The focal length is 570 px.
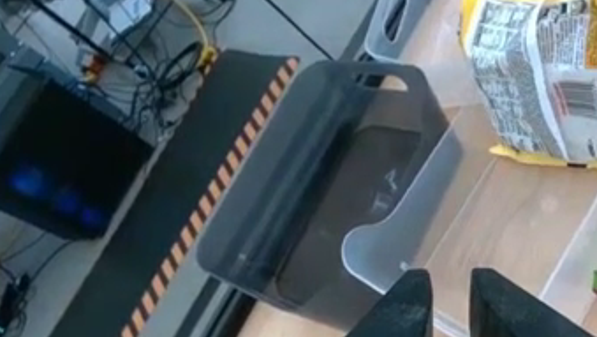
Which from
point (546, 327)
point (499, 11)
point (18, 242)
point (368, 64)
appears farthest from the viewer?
point (18, 242)

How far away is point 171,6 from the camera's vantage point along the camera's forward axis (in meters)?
2.953

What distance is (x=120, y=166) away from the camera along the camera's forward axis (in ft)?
8.006

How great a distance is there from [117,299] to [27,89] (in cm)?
80.1

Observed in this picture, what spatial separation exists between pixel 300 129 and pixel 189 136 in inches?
76.80

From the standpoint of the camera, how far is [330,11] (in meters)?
2.248

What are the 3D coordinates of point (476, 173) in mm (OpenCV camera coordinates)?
(135, 4, 420)

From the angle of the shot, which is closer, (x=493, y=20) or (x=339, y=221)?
(x=493, y=20)

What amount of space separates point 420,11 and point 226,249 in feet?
0.944

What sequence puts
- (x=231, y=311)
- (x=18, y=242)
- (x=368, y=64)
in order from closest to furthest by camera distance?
(x=368, y=64) → (x=231, y=311) → (x=18, y=242)

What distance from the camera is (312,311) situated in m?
0.433

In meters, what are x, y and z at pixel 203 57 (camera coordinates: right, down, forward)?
(-0.392, -0.473, 2.596)

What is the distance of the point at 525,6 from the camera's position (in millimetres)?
318

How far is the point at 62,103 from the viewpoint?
2.250 metres

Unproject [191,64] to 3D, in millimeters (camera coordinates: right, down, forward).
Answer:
(-451, -449, 2640)

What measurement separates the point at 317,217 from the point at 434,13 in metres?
0.233

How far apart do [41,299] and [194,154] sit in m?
0.882

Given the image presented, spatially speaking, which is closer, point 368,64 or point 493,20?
point 493,20

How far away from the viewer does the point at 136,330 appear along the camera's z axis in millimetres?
1981

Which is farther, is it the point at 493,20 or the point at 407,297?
the point at 493,20

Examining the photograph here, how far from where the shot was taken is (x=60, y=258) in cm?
254.8

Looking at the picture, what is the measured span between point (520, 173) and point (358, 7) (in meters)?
1.850

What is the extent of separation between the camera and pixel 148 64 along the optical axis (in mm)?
2871
